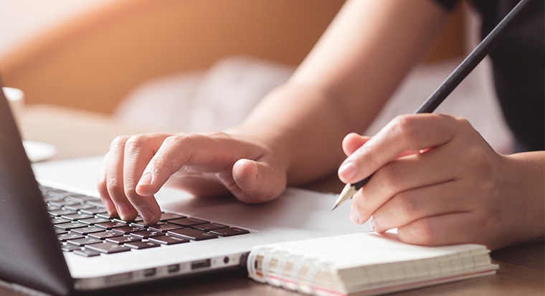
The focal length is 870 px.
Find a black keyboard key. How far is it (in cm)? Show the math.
Position in the image: (192, 234)
Edge pixels: (167, 232), (216, 236)
Size in the image = √((216 − 167)² + (236 − 232)²) = 49 px
Physical size ≈ 2.8 cm
Depth = focal length × physical size / size in the image = 870 × 2.8 / 49 = 49.7 cm
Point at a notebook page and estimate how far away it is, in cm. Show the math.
Position in the image: (368, 249)
Edge pixels: (267, 245), (487, 251)
Size in the image = √((487 − 267)² + (251 − 245)²) = 220 px
Physical size ≈ 11.0 cm
Depth = focal length × physical size / size in the image = 870 × 11.0 / 220 = 43.5 cm
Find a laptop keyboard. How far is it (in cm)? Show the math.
Position in the image: (119, 233)
Edge pixels: (51, 220), (248, 233)
Size in the image = √((248 − 51)² + (233 − 220)²) = 197 px
Physical size ≈ 11.2 cm
Depth = focal length × physical size / size in the image = 870 × 11.2 / 197 = 49.5 cm
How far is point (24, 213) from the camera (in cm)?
40.7
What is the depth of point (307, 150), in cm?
71.4
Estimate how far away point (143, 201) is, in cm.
50.8
